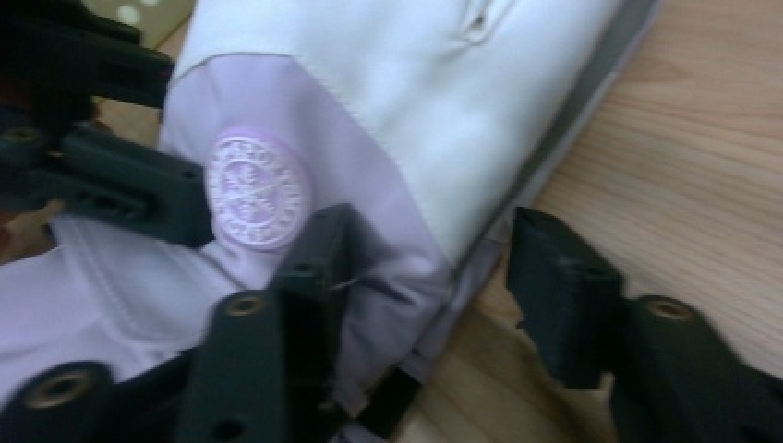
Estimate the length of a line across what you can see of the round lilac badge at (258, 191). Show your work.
True span ~ 2.7 cm
Edges: (258, 135), (258, 250)
Span in the image = 250 - 135 = 115 px
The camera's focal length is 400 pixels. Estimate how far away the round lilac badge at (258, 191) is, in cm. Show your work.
Distance = focal length * true span / span in the image = 400 * 2.7 / 115 = 9.4 cm
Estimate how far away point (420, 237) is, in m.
0.089
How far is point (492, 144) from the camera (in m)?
0.086
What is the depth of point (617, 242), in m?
0.111
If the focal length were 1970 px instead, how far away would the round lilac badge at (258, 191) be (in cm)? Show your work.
Distance = focal length * true span / span in the image = 1970 * 2.7 / 115 = 46.3 cm
